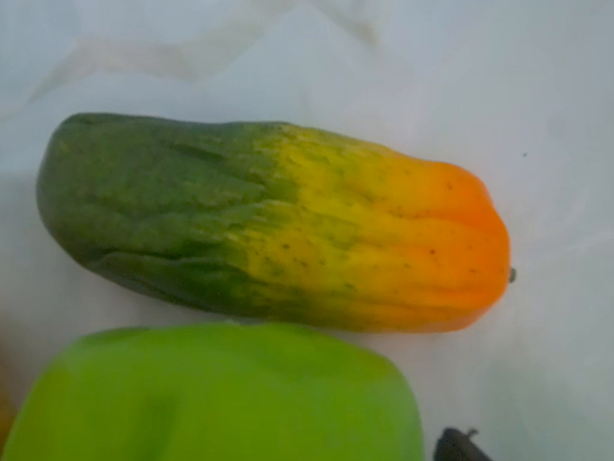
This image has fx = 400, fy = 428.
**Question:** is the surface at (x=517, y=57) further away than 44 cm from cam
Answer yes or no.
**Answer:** No.

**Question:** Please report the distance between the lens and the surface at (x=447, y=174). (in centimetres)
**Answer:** 10.9 cm.

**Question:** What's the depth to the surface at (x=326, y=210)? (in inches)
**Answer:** 3.8 in.

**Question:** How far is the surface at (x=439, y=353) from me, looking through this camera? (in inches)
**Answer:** 5.0 in.

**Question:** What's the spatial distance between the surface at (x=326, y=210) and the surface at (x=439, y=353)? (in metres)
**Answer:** 0.059 m.

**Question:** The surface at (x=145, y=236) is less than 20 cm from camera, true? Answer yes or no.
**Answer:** Yes.

